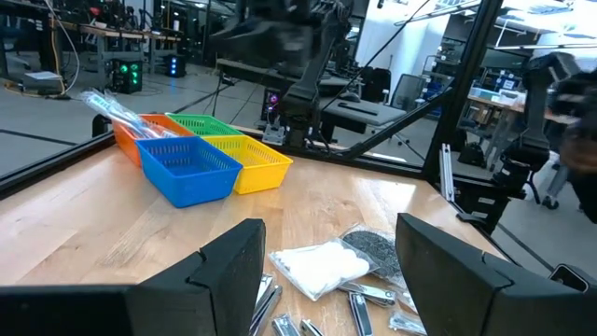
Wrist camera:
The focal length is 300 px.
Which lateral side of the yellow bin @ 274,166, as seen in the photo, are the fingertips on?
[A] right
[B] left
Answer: A
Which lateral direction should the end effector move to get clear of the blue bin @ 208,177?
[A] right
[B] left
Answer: A
